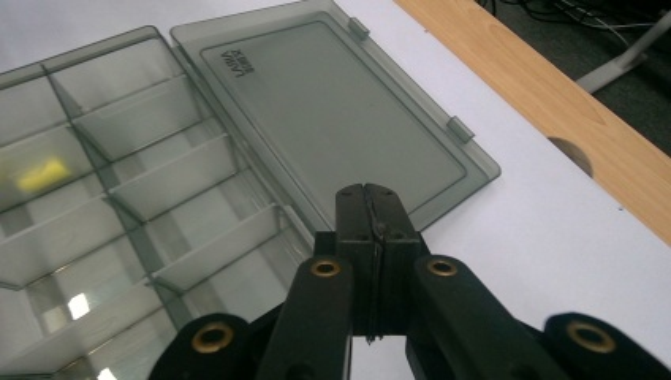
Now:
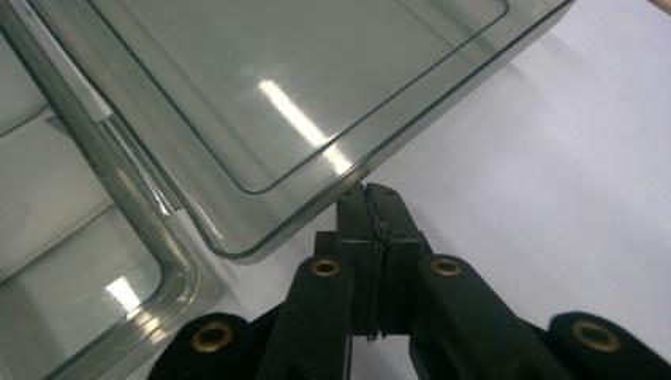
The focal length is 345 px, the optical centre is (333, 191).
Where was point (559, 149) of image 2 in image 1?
[507, 238]
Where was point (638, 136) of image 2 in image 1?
[551, 236]
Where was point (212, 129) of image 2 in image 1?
[314, 204]
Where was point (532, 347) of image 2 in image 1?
on the gripper
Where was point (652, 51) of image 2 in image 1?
[564, 186]
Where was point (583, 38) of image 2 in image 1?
[527, 174]
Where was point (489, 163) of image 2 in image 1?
[468, 242]
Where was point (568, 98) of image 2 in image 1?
[515, 209]
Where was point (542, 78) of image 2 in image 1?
[501, 195]
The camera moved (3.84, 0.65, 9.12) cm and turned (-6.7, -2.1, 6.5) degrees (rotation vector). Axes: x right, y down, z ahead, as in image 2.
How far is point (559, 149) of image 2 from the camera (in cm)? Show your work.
Same point in image 1: (507, 238)
Lens distortion: small
With the camera's turn undone = (507, 238) rotated by (6.7, 2.1, -6.5) degrees = (524, 177)
Disparity in x = 524 - 559 = -35 px
Pixels from centre = 524 - 333 = 191 px
Depth = (focal length * move right - pixels from centre * move ahead) / disparity = (345 * 3.84 - 191 * 9.12) / (-35) = (1324.8 - 1741.92) / (-35) = -417.12 / (-35) = 11.9 cm
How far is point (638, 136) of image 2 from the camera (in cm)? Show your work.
Same point in image 1: (551, 236)
Lens distortion: small
With the camera's turn undone = (551, 236) rotated by (6.7, 2.1, -6.5) degrees = (570, 170)
Disparity in x = 570 - 638 = -68 px
Pixels from centre = 570 - 333 = 237 px
Depth = (focal length * move right - pixels from centre * move ahead) / disparity = (345 * 3.84 - 237 * 9.12) / (-68) = (1324.8 - 2161.44) / (-68) = -836.64 / (-68) = 12.3 cm
